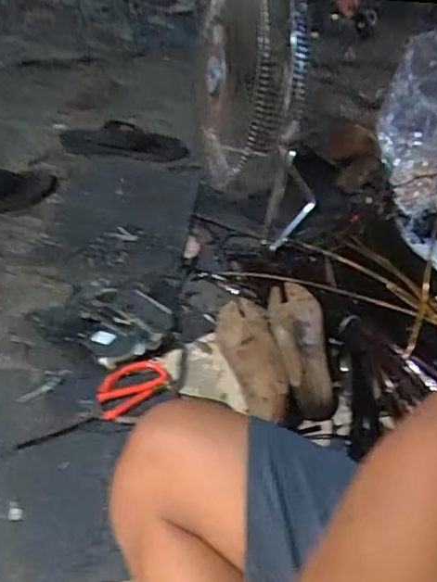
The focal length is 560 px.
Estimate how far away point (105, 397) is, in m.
0.72
